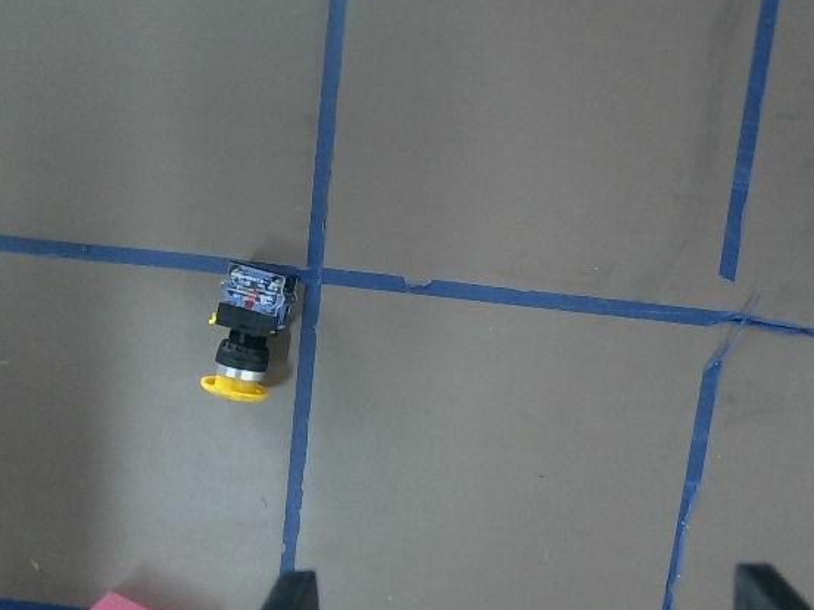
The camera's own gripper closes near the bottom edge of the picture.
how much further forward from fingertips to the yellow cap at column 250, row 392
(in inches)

about 9.2 inches

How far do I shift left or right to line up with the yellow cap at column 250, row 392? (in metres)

0.140 metres left

